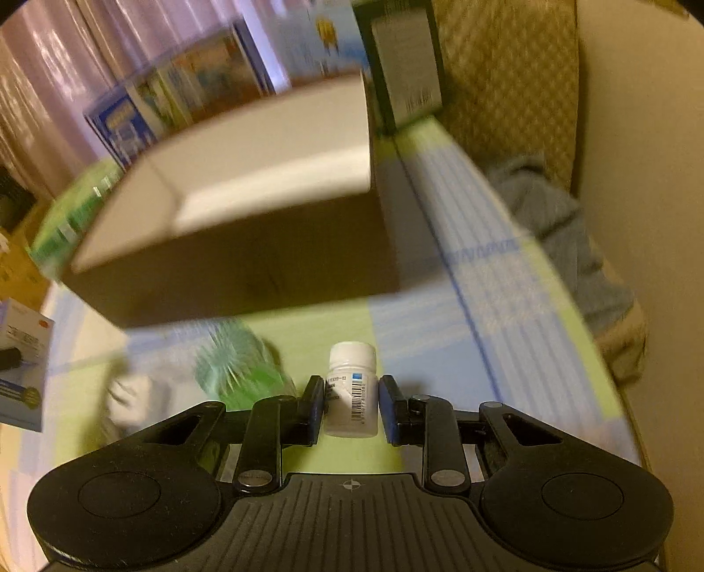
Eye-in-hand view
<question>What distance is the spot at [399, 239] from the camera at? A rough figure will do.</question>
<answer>Depth: 31 cm.</answer>
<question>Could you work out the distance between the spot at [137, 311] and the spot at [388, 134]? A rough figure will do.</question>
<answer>The distance is about 38 cm.</answer>
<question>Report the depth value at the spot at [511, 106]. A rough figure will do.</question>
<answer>The camera is 52 cm from the spot at [511, 106].</answer>
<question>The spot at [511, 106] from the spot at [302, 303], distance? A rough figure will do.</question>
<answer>Close to 59 cm.</answer>
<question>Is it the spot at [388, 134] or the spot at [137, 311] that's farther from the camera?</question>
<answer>It's the spot at [388, 134].</answer>
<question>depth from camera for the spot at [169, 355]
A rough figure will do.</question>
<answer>The camera is 31 cm from the spot at [169, 355].</answer>
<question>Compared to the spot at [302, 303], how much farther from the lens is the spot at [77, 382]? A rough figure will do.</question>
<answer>4 cm.</answer>
